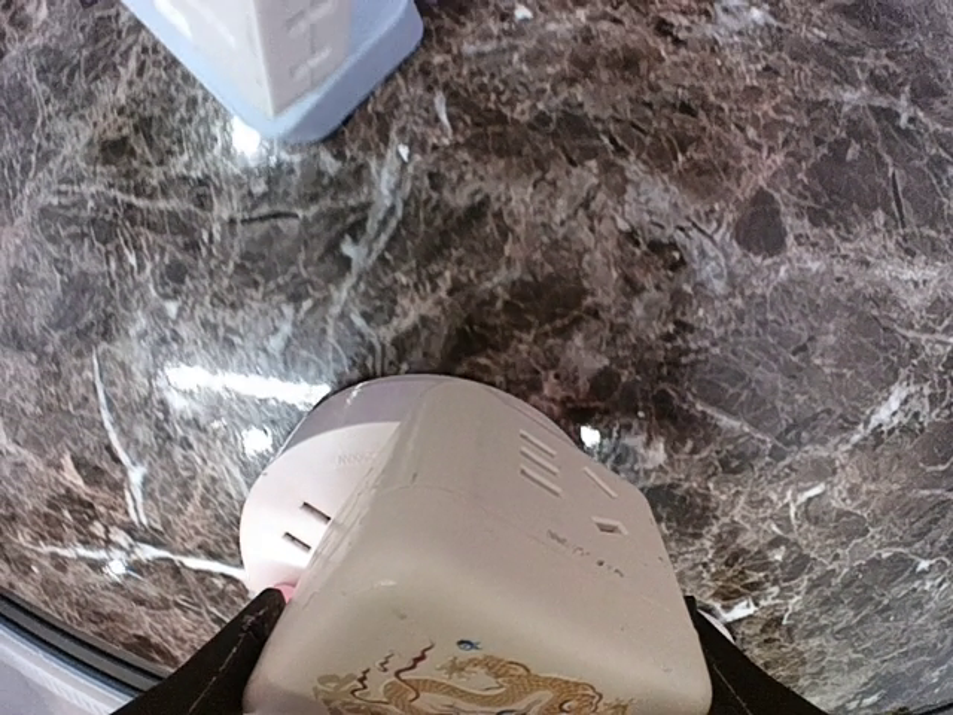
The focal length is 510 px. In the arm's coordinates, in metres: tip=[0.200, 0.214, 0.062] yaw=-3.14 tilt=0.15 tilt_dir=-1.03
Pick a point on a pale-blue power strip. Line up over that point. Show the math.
Pale-blue power strip: at (384, 26)
Going straight down, the gripper lands at: (479, 484)
Offset right in the picture ~ -0.016 m
Offset up in the picture ~ 0.113 m
Picture right, in the arm's axes = (cos(yaw), sin(yaw)) = (cos(-3.14), sin(-3.14)) = (-1.000, -0.002)
Picture up, in the arm's axes = (-sin(yaw), cos(yaw)) = (0.002, -1.000)
Move = offset right * picture right + offset up * picture up = -0.016 * (-1.000, -0.002) + 0.113 * (0.002, -1.000) = (0.016, -0.113) m
New position = tip + move = (0.200, 0.214) + (0.016, -0.113) = (0.216, 0.101) m
Length of the move = sqrt(0.016**2 + (-0.113)**2) = 0.114 m
Already lined up (within 0.02 m)? 0.114 >= 0.02, so no
